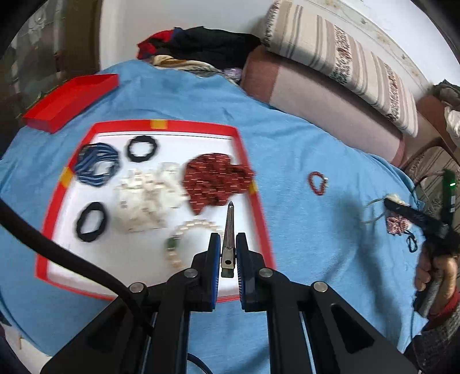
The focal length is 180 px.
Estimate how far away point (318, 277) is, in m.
0.21
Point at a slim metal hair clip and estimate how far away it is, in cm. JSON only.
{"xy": [229, 230], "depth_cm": 12.0}
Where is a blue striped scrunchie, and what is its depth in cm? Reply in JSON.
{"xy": [96, 164], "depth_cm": 21.0}
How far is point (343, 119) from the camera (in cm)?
49.5
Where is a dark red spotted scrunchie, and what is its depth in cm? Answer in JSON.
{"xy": [216, 181], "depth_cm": 21.8}
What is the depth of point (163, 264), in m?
0.17
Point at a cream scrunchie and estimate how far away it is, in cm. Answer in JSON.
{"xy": [143, 201], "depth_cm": 16.7}
